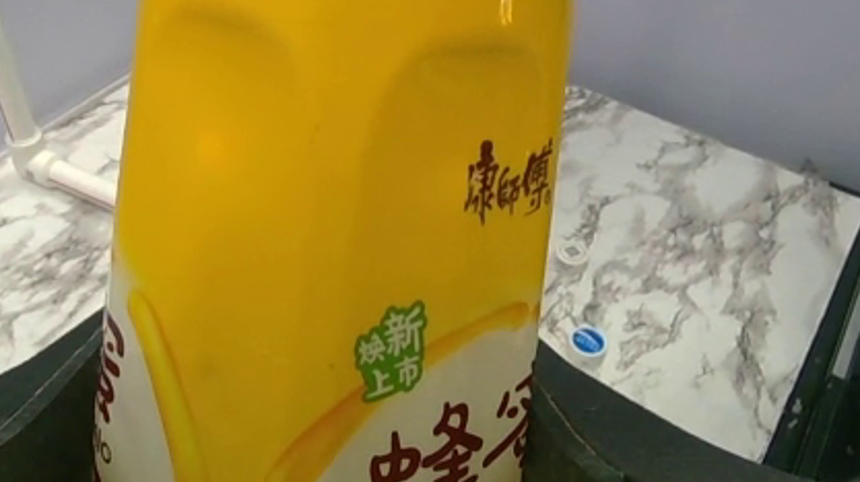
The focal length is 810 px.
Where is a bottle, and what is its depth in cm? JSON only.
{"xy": [355, 29], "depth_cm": 7.6}
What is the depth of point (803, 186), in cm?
79.2
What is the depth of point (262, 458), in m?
0.09
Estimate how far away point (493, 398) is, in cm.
9.1
